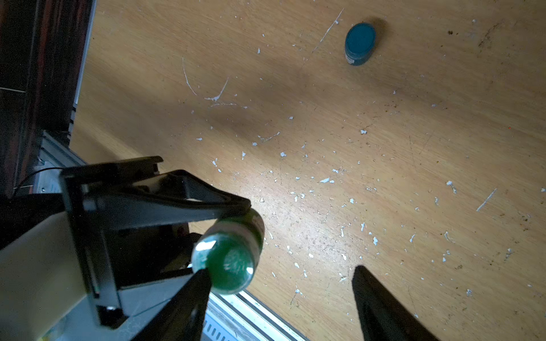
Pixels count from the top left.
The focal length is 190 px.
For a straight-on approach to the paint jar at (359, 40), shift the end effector 9.3 cm to the right and 11.3 cm up.
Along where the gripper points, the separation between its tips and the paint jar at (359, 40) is 19.5 cm.
